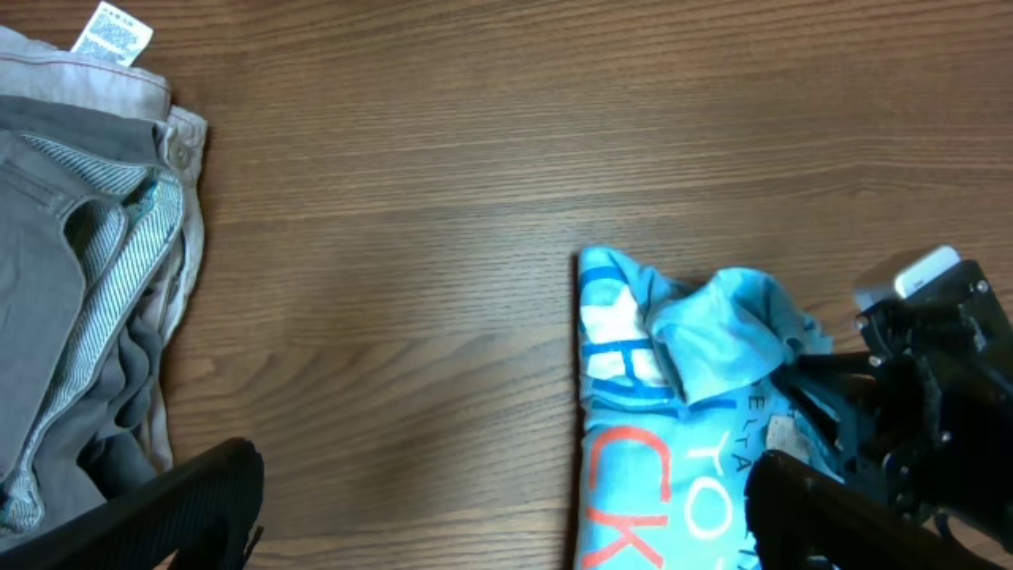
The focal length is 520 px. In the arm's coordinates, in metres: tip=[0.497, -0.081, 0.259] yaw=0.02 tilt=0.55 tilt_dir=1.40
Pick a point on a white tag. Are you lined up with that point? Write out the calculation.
White tag: at (114, 38)
Going straight down, the gripper lands at: (460, 367)
Offset right in the picture ≈ -0.239 m
Offset up in the picture ≈ 0.219 m
Picture right, in the arm's axes = (cos(yaw), sin(yaw)) = (cos(0.02), sin(0.02)) = (1.000, 0.020)
Picture up, in the arm's axes = (-sin(yaw), cos(yaw)) = (-0.020, 1.000)
Move = offset right * picture right + offset up * picture up = -0.239 * (1.000, 0.020) + 0.219 * (-0.020, 1.000) = (-0.243, 0.214) m
Goal = tip + move = (0.497, -0.081) + (-0.243, 0.214) = (0.254, 0.133) m
Distance to move = sqrt((-0.243)^2 + 0.214^2) = 0.324 m
Lined up (within 0.02 m)? 0.324 >= 0.02, so no
